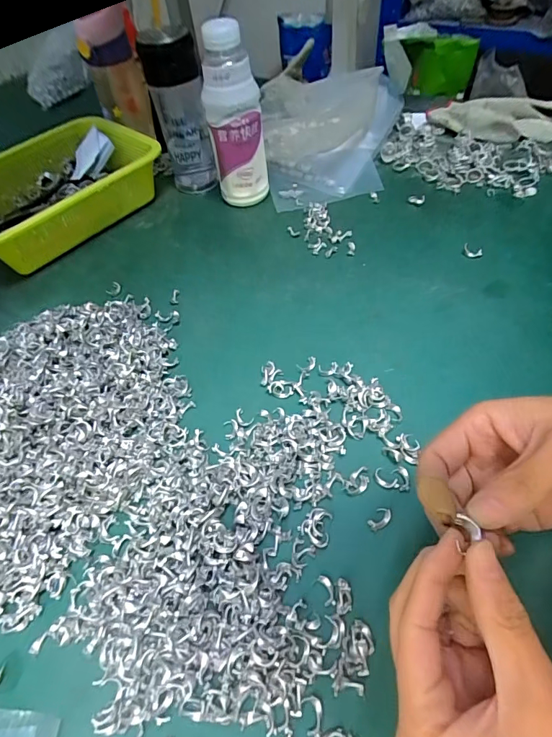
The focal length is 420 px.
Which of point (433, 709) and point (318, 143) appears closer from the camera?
point (433, 709)

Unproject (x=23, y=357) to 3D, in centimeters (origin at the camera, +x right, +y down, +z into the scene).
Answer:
(-23.7, -1.0, 39.3)

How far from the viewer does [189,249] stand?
20.96 inches

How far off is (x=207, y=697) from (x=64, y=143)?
0.690 m

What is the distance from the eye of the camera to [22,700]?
0.261 meters

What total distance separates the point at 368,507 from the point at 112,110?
66.0cm

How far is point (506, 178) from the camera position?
55.8cm

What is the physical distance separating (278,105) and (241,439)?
1.985 ft

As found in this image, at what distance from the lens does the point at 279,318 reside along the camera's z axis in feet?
1.486

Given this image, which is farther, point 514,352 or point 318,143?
point 318,143

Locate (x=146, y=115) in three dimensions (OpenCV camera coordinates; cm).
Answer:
(-21.4, -41.8, 69.3)

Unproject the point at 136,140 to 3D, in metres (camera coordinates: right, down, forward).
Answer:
(-0.189, -0.309, 0.567)

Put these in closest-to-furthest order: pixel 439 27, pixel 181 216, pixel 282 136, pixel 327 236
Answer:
pixel 327 236, pixel 181 216, pixel 282 136, pixel 439 27

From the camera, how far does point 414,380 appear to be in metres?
0.384

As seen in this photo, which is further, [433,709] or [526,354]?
[526,354]

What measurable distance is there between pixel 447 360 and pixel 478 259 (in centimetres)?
15.6

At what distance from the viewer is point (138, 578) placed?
286mm

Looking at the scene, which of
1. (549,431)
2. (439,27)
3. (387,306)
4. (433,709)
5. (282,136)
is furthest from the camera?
(439,27)

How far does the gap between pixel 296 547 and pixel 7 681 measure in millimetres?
203

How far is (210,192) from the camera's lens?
23.96 inches

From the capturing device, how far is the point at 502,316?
42.0 centimetres

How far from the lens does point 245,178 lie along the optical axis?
0.548 m

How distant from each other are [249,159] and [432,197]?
0.245 metres
